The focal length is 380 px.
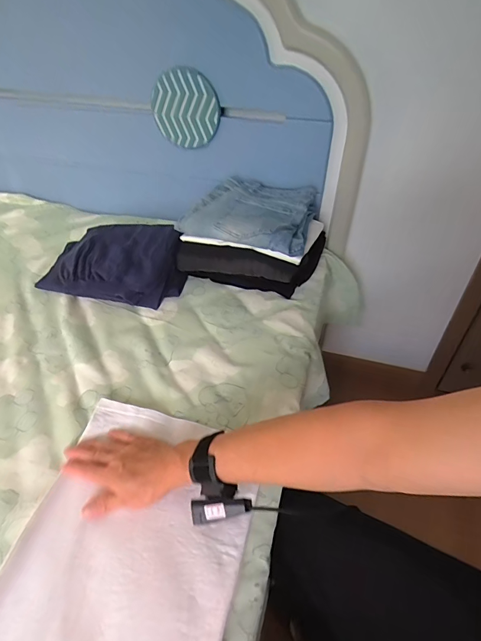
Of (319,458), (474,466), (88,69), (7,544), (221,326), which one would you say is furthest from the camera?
(88,69)

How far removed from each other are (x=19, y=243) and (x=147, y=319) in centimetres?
50.0

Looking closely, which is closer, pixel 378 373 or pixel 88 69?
pixel 88 69

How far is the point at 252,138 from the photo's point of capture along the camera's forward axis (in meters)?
1.006

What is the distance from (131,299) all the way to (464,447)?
0.677 meters

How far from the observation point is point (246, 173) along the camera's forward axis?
113.6cm

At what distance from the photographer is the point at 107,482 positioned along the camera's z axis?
500 mm

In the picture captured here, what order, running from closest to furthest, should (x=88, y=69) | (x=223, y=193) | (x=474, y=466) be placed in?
1. (x=474, y=466)
2. (x=223, y=193)
3. (x=88, y=69)

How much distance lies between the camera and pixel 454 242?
3.743ft

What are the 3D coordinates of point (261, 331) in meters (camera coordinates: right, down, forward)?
(0.043, 0.022, 0.775)

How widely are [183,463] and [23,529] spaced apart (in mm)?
222

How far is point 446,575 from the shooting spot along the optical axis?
0.470 metres

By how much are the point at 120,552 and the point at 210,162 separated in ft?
3.294

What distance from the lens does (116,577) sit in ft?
1.450

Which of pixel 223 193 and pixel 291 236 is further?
pixel 223 193

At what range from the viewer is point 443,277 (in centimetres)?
123.6

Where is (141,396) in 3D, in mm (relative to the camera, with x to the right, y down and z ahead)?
(-169, 130, 650)

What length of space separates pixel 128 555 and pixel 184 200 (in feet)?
3.579

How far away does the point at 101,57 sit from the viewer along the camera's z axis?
1.112 m

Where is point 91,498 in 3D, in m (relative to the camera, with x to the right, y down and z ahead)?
(-0.195, 0.232, 0.497)

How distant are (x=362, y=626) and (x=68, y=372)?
58.5 centimetres

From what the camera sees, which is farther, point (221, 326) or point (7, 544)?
point (221, 326)

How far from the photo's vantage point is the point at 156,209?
1362 millimetres
